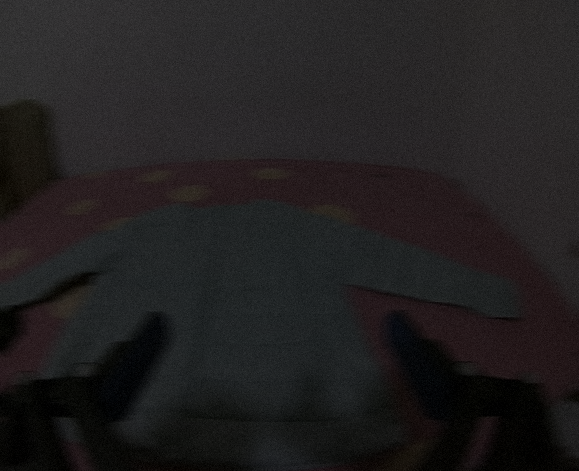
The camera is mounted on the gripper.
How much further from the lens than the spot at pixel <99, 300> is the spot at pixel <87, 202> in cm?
32.8 centimeters farther.

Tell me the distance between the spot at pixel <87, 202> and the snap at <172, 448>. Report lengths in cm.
Roughly 78.8 centimeters.

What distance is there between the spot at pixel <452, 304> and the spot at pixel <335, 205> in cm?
Around 37.4 centimeters.

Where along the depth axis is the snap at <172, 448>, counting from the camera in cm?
17.3 centimeters or so.

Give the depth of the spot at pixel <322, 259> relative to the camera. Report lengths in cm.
The depth is 47.0 centimeters.

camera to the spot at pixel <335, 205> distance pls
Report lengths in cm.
65.9 centimeters from the camera.

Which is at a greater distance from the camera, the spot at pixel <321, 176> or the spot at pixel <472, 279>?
The spot at pixel <321, 176> is the farther one.

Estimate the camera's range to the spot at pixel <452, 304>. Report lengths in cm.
Estimated at 38.4 centimeters.

